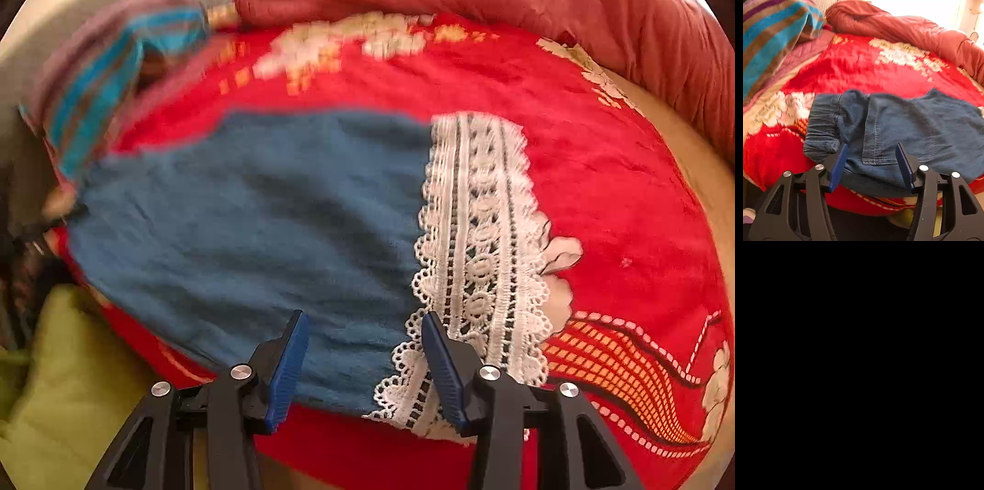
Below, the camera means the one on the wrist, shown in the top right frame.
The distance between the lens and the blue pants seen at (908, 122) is 6.5 inches.
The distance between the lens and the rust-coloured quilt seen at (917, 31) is 18.5 inches.
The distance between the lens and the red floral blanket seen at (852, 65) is 12.0 inches.
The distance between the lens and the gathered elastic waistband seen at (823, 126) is 5.5 inches.
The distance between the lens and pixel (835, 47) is 16.1 inches.
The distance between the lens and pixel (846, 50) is 15.4 inches.
